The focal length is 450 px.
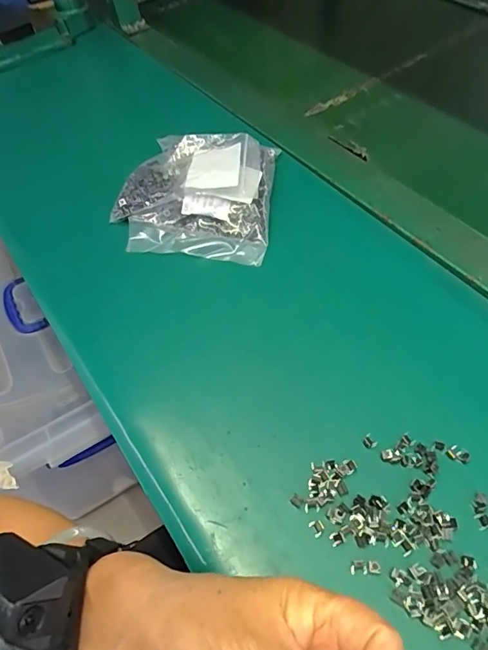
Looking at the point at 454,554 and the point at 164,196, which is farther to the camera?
the point at 164,196

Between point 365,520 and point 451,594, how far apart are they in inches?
2.20

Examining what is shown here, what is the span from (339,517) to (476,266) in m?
0.242

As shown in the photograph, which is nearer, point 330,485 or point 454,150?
point 330,485

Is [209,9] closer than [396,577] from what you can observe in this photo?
No

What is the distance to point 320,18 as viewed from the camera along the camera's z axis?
1.022 metres

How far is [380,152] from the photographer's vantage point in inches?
19.75

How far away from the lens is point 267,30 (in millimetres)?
884

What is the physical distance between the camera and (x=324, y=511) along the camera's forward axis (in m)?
0.279

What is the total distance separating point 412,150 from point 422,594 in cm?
42.0

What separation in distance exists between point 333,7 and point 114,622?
1.146m

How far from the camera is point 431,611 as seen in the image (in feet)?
0.803

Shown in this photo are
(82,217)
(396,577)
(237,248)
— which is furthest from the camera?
(82,217)

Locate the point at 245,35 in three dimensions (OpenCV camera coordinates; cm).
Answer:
(0.3, -54.4, 85.1)

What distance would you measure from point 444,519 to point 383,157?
37.7 cm

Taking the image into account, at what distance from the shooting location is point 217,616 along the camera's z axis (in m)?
0.195

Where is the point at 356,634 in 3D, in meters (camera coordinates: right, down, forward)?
(0.048, 0.131, 0.192)

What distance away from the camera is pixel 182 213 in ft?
1.407

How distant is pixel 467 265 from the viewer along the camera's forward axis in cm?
38.5

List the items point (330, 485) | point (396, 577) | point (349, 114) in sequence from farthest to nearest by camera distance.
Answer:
point (349, 114)
point (330, 485)
point (396, 577)

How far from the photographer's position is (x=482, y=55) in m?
0.627

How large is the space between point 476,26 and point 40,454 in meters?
0.907

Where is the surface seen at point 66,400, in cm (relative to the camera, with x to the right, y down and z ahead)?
(-29.2, 12.4, 74.5)
